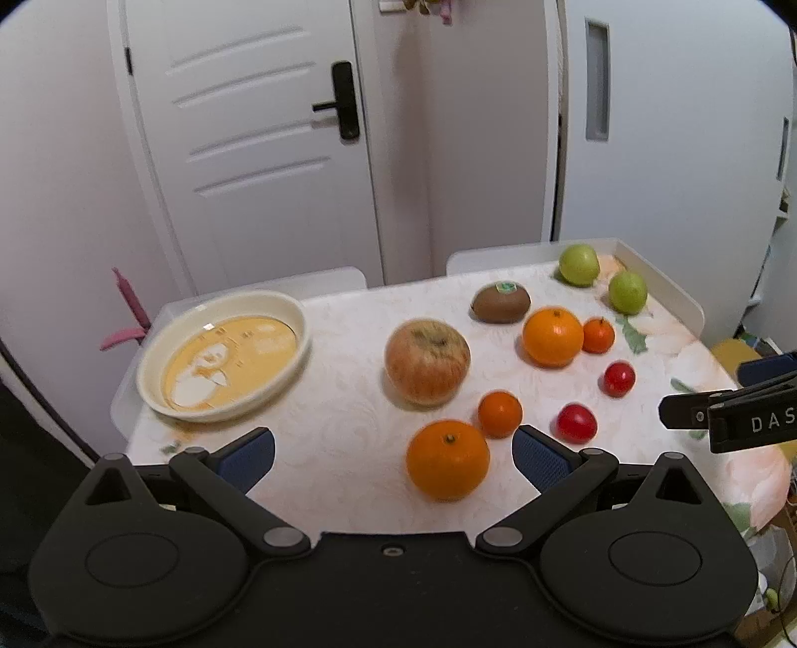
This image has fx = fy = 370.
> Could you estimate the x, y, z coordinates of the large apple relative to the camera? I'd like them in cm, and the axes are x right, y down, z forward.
2.5, 1.3, 28.0
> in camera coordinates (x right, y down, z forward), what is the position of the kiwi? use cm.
11.3, -4.5, 37.9
